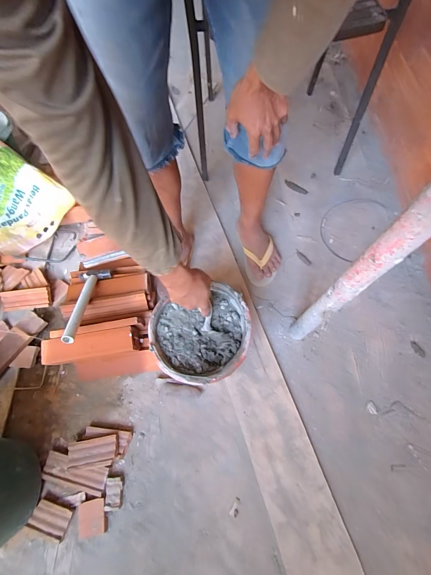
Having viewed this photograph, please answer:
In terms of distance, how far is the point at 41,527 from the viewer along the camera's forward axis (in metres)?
0.618

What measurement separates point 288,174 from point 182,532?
3.609 feet

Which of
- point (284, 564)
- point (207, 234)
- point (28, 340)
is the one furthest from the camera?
point (207, 234)

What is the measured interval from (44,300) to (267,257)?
2.233 ft

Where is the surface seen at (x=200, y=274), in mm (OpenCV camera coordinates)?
(-29, -26, 531)

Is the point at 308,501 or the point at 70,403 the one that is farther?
the point at 70,403

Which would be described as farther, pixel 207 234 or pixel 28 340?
pixel 207 234

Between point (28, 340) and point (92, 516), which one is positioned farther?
point (28, 340)

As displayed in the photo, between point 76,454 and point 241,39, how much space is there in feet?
2.933

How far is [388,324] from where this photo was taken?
0.787 meters

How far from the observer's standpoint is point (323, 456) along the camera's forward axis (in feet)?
2.155

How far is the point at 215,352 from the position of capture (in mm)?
678

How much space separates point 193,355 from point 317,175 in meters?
0.803

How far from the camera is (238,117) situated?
0.497 meters

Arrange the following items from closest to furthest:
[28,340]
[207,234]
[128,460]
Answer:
[128,460], [28,340], [207,234]

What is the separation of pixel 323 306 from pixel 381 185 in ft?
2.272

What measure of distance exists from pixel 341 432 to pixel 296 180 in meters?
0.819

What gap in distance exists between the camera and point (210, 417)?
71.7 centimetres

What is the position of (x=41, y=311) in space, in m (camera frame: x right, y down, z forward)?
(-0.532, 0.075, 0.847)

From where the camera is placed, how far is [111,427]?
707 mm

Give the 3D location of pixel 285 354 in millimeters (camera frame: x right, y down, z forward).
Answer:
(195, 186, 767)

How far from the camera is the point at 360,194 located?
0.970 metres

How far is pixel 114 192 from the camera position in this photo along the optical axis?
1.068ft
